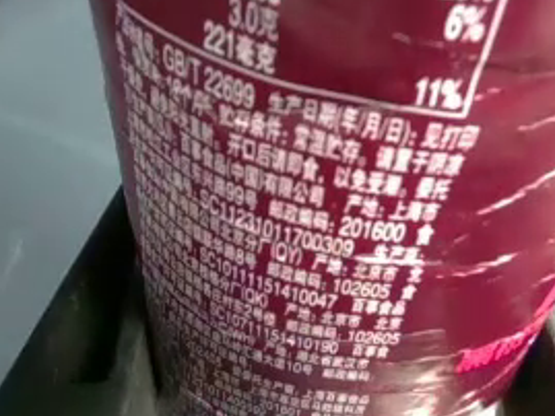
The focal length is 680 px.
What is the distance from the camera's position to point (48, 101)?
29.6cm

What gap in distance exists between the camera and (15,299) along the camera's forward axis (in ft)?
0.737

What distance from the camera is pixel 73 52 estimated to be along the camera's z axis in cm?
32.3

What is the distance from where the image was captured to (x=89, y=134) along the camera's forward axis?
0.284 meters

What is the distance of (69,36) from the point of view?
0.332 metres

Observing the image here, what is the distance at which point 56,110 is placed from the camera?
29.2cm
